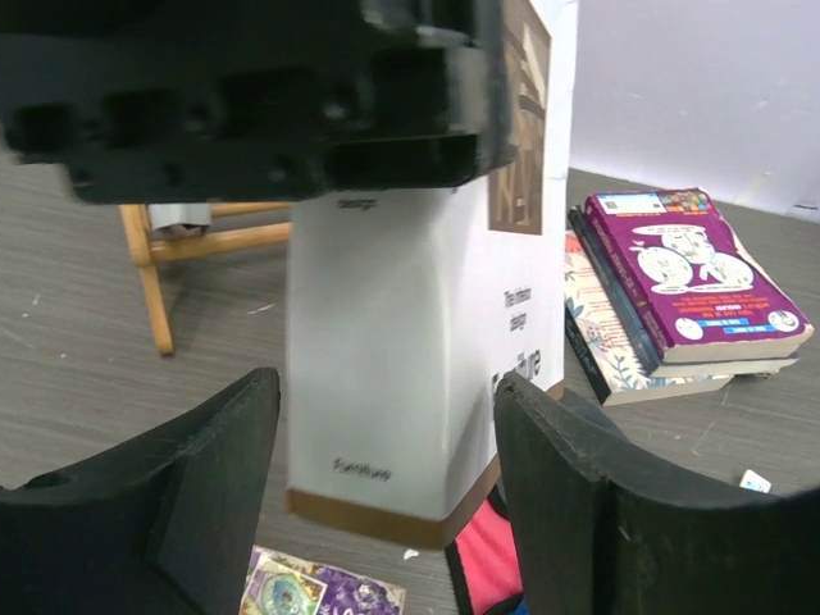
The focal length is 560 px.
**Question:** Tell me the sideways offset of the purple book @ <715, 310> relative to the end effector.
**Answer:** Right by 28.6 centimetres

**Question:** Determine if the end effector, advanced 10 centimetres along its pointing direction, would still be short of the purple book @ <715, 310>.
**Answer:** Yes

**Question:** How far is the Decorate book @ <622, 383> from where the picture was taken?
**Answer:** 47.4 centimetres

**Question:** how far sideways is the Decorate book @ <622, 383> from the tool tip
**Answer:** Right by 19.9 centimetres

